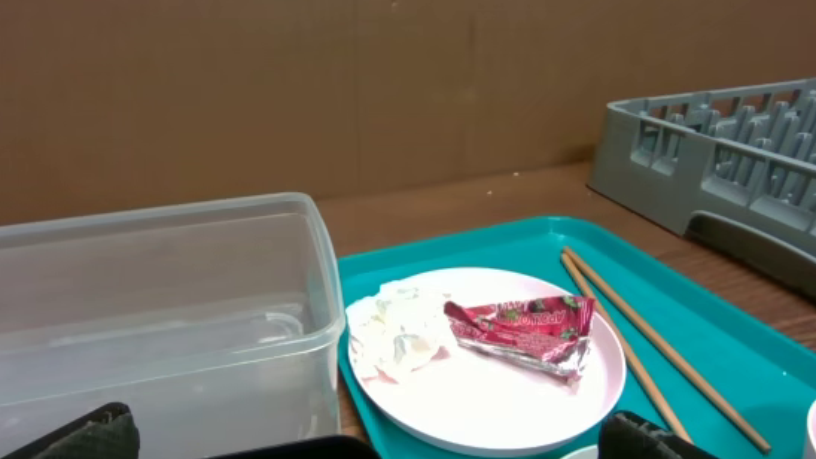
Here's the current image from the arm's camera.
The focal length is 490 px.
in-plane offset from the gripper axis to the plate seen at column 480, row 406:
7.0 cm right, 14.7 cm down
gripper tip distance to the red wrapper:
25.6 cm
